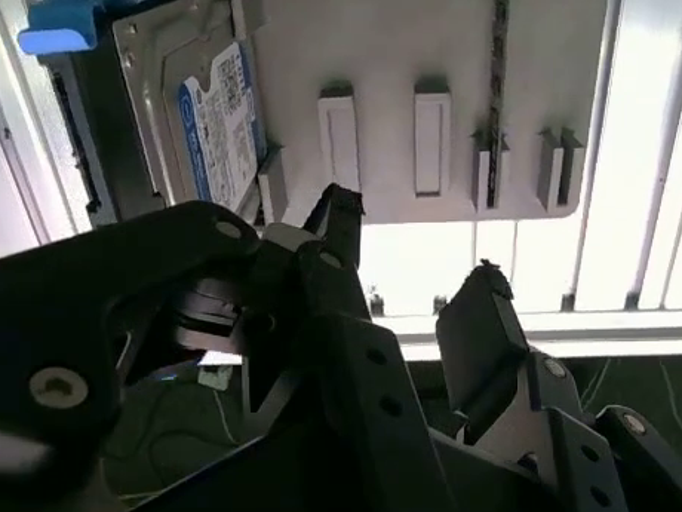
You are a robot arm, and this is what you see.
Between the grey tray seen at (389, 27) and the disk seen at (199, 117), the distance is 12cm.
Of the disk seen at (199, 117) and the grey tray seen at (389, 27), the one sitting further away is the grey tray.
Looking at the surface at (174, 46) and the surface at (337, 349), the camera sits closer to the surface at (337, 349).
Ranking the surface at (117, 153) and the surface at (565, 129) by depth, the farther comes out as the surface at (565, 129).
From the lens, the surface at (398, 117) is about 30cm away.
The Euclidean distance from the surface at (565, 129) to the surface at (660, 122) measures 5cm.
